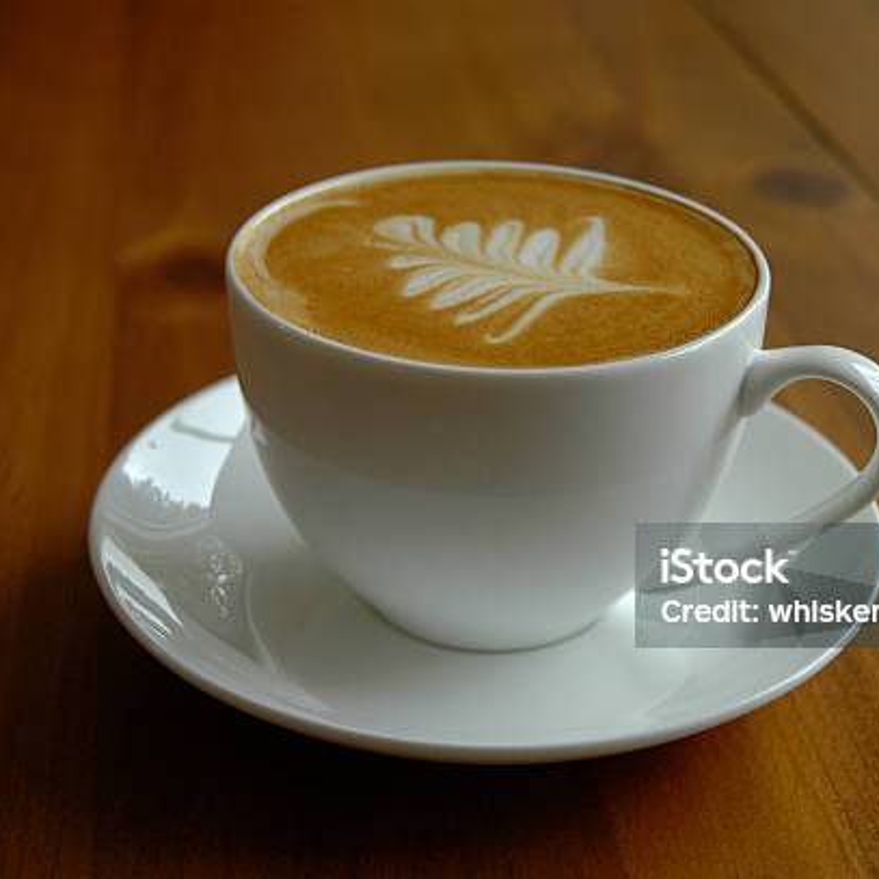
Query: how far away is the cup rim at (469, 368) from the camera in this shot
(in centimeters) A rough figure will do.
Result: 41 centimeters
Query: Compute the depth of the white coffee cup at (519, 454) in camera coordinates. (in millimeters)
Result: 421 millimeters
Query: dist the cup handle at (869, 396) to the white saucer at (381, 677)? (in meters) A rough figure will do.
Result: 0.11 meters
